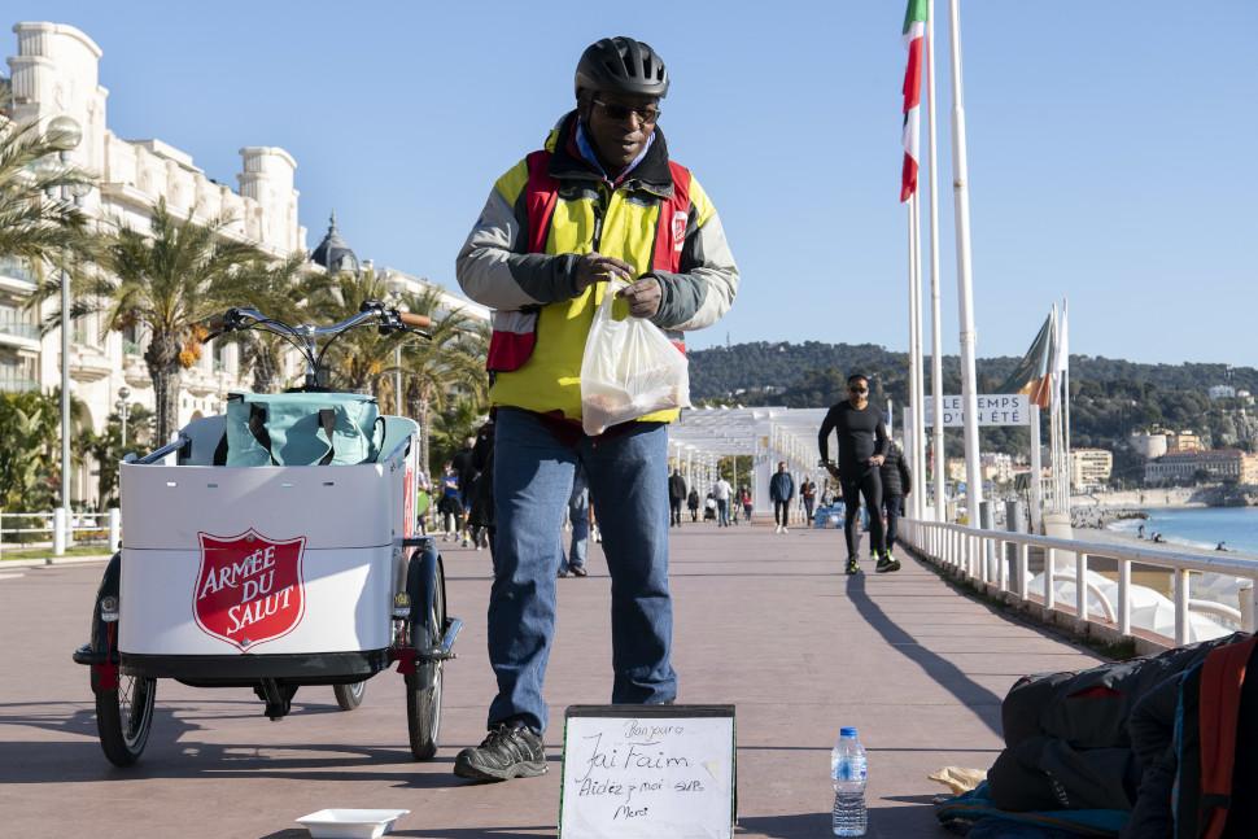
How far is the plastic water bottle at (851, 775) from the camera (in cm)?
440.6
